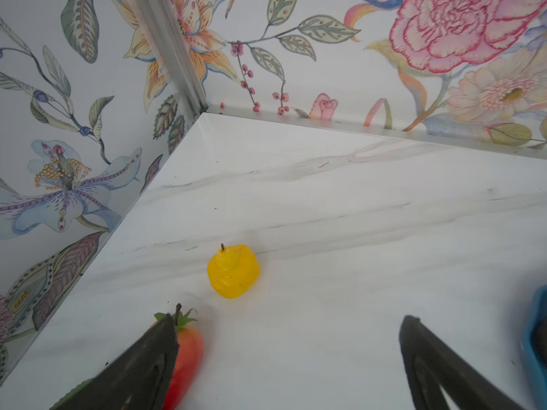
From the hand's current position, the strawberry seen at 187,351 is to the left.
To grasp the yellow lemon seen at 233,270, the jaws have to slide left.
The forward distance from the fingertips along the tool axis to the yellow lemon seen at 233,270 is 0.118 metres.
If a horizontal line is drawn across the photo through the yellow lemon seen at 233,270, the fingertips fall below it.
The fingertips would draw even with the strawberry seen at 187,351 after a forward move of 0.064 metres.
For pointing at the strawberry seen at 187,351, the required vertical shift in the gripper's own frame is down.
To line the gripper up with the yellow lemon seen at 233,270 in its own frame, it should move 0.057 metres to the left and 0.079 metres down.
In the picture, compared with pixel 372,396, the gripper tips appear higher.
